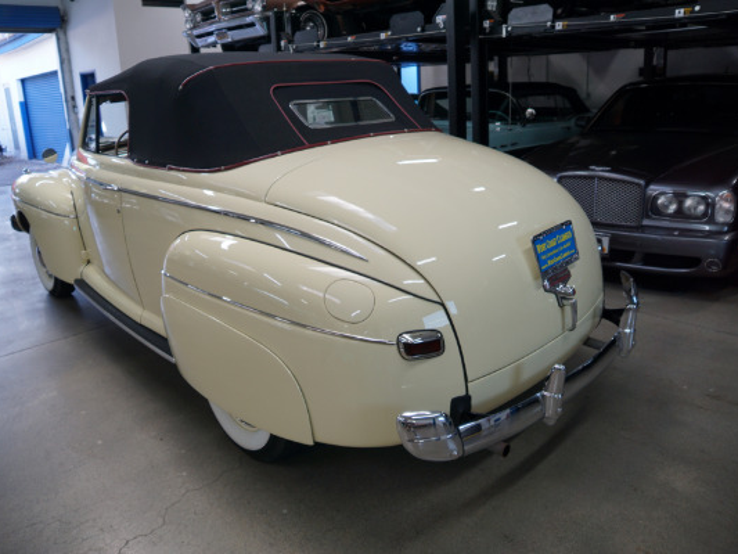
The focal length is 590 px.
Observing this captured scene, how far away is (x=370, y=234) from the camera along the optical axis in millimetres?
1888

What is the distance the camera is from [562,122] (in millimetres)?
8240

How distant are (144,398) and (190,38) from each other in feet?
19.4

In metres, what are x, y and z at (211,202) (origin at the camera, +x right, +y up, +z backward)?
(-0.61, 0.29, -2.25)

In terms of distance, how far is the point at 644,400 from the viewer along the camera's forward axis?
2.84m

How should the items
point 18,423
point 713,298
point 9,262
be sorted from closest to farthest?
1. point 18,423
2. point 713,298
3. point 9,262

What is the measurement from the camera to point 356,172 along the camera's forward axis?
7.21ft

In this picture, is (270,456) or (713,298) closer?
(270,456)

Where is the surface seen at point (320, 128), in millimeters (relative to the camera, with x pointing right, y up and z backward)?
(-217, 665, -2612)

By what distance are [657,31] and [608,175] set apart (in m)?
2.61

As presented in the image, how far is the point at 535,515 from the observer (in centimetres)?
208

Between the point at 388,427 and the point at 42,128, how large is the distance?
57.0ft

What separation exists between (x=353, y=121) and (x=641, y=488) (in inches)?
79.1

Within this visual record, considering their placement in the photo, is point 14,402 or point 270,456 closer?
point 270,456

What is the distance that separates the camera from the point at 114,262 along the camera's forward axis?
305cm

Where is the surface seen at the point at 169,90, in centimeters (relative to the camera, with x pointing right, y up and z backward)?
(-88, 83, -257)

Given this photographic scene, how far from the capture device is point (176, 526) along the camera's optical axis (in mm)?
2068

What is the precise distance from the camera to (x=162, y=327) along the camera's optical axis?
2.67m

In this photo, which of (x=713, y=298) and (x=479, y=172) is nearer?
(x=479, y=172)

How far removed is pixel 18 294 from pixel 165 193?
3.12 m

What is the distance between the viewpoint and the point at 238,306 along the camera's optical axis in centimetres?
196

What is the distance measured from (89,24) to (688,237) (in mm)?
12316

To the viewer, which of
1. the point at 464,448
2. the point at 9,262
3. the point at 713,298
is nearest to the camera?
the point at 464,448
